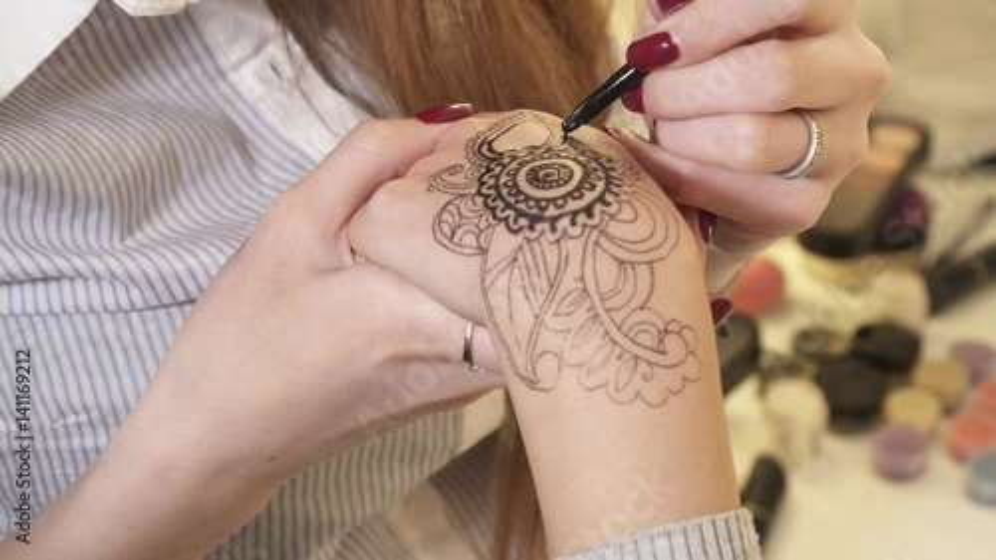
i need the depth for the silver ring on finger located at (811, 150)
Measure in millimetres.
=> The depth is 606 mm.
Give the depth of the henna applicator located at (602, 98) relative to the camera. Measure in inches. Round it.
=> It's about 23 in away.
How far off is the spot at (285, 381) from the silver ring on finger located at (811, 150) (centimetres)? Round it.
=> I get 19 cm.
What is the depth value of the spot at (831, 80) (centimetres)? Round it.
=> I'd say 60 cm.
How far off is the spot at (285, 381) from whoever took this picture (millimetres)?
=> Roughly 592 mm.
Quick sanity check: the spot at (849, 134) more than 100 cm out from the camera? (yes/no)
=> no
